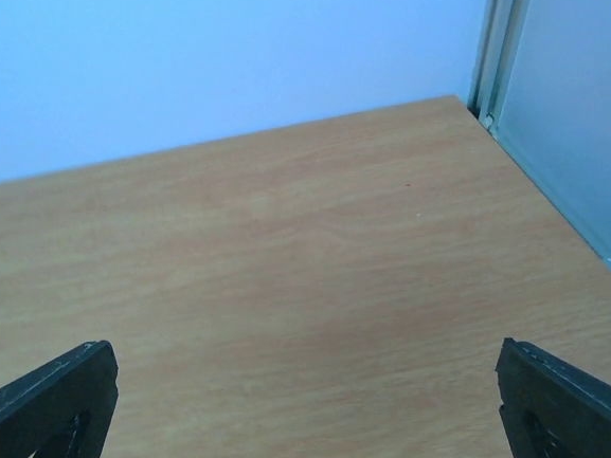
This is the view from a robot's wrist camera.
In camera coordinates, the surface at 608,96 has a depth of 32.7 centimetres.
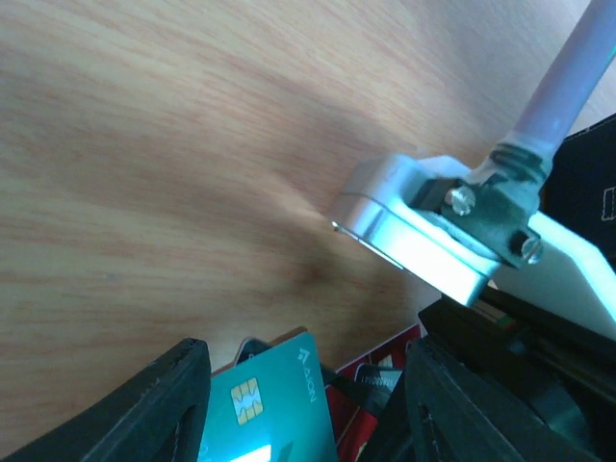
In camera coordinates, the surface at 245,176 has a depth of 11.0 centimetres.
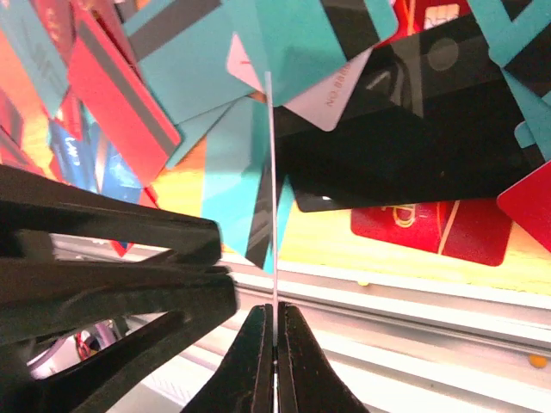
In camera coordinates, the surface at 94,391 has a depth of 8.8 centimetres.
